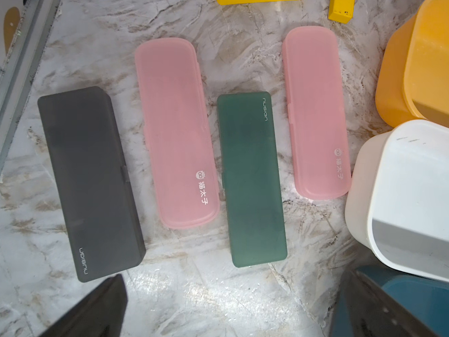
Look at the green case at x=246, y=130: is the pink case at x=177, y=127 to its left or its right in the photo? Answer in JSON.

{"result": "left"}

To get the pink case at x=177, y=127 over to the dark grey case at x=78, y=118, would it have to go right or left in the image? Answer in JSON.

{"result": "left"}

Based on the image, is the pink case at x=177, y=127 more than 30 millimeters across? Answer in JSON.

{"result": true}

The green case at x=246, y=130 narrower than 100 millimeters? Answer in JSON.

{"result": true}

